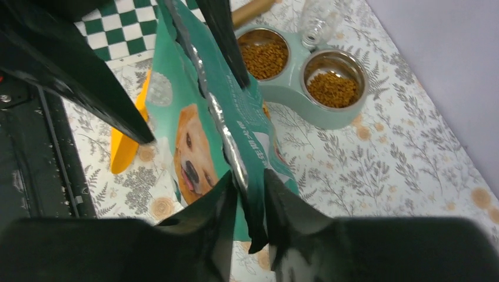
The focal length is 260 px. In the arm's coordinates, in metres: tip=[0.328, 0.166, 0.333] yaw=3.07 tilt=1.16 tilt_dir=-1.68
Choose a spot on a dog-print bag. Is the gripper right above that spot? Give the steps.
Dog-print bag: at (224, 126)
Going straight down, the gripper lands at: (250, 175)
Error right in the picture ≈ -0.014 m
Error up in the picture ≈ 0.019 m
Picture right, in the arm's axes = (cos(yaw), sin(yaw)) = (cos(3.07), sin(3.07)) = (-0.997, 0.072)
Picture up, in the arm's axes = (-sin(yaw), cos(yaw)) = (-0.072, -0.997)
Move = error right × picture right + error up × picture up = -0.014 × (-0.997, 0.072) + 0.019 × (-0.072, -0.997) = (0.013, -0.020) m
Goal = tip + move = (0.328, 0.166) + (0.013, -0.020) = (0.341, 0.146) m
Distance to move = √(0.013² + (-0.020)²) = 0.024 m
Lined up (within 0.02 m)? 0.024 ≥ 0.02, so no
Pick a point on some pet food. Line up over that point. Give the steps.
Pet food: at (331, 89)
Going straight down, the gripper lands at: (250, 175)
Error right in the picture ≈ 0.179 m
Error up in the picture ≈ 0.221 m
Picture right, in the arm's axes = (cos(yaw), sin(yaw)) = (cos(3.07), sin(3.07)) = (-0.997, 0.072)
Picture up, in the arm's axes = (-sin(yaw), cos(yaw)) = (-0.072, -0.997)
Move = error right × picture right + error up × picture up = 0.179 × (-0.997, 0.072) + 0.221 × (-0.072, -0.997) = (-0.194, -0.207) m
Goal = tip + move = (0.328, 0.166) + (-0.194, -0.207) = (0.134, -0.041) m
Distance to move = √((-0.194)² + (-0.207)²) = 0.284 m
Lined up already (within 0.02 m)? 0.284 ≥ 0.02, so no
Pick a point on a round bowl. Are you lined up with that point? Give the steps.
Round bowl: at (259, 35)
Going straight down, the gripper lands at: (250, 175)
Error right in the picture ≈ 0.034 m
Error up in the picture ≈ 0.329 m
Picture right, in the arm's axes = (cos(yaw), sin(yaw)) = (cos(3.07), sin(3.07)) = (-0.997, 0.072)
Picture up, in the arm's axes = (-sin(yaw), cos(yaw)) = (-0.072, -0.997)
Move = error right × picture right + error up × picture up = 0.034 × (-0.997, 0.072) + 0.329 × (-0.072, -0.997) = (-0.058, -0.326) m
Goal = tip + move = (0.328, 0.166) + (-0.058, -0.326) = (0.270, -0.160) m
Distance to move = √((-0.058)² + (-0.326)²) = 0.331 m
Lined up (within 0.02 m)? 0.331 ≥ 0.02, so no
